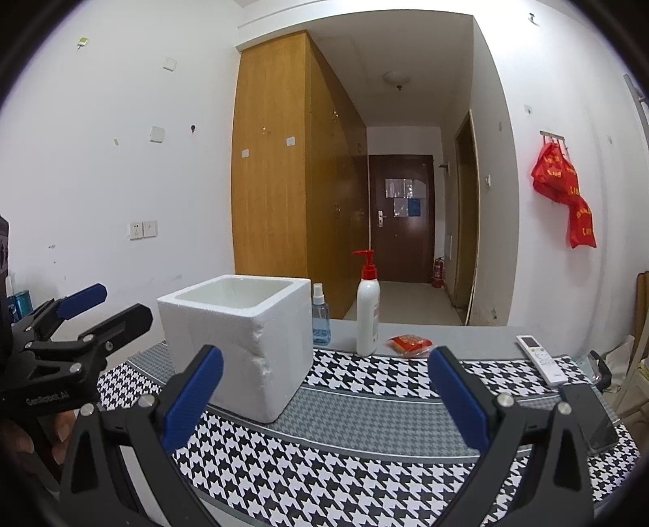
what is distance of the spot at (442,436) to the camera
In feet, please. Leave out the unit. 0.8
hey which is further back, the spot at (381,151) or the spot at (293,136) spot at (381,151)
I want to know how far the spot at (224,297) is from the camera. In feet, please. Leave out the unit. 1.4
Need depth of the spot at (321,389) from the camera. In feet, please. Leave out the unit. 1.2
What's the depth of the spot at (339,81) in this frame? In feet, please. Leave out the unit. 6.9
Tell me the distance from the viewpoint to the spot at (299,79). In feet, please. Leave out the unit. 4.3
